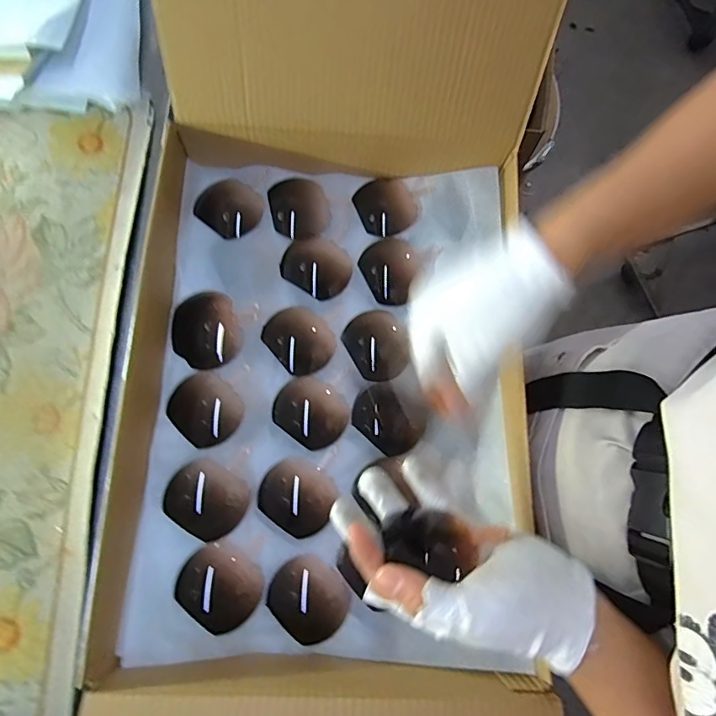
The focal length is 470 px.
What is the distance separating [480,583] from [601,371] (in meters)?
0.19

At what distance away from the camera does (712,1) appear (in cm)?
178.7

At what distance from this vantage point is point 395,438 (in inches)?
16.98

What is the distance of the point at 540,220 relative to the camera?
1510 mm

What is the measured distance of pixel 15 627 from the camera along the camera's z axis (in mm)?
321

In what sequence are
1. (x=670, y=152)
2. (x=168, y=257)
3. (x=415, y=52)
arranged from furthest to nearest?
(x=168, y=257)
(x=415, y=52)
(x=670, y=152)

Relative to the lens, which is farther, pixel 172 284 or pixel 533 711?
pixel 172 284

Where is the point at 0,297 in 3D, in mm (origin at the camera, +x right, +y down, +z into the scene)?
(-287, -48, 382)

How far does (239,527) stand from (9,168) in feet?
1.22

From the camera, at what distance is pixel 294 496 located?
426 mm

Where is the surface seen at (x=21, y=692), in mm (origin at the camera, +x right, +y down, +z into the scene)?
(-221, 221, 310)

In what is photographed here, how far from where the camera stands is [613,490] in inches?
11.97

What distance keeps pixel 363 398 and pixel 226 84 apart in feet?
0.97

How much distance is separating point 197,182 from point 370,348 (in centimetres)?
23.6

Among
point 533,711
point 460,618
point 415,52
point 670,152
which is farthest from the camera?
point 415,52

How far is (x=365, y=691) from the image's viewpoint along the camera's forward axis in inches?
12.46

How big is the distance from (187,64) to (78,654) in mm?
449

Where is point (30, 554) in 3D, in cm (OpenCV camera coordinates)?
(-23.1, 13.9, 33.3)

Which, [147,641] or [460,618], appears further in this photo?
[147,641]

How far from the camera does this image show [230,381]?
0.42 m

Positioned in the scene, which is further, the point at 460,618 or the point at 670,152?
the point at 670,152

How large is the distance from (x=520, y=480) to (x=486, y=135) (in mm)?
310

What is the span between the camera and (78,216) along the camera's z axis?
0.40m
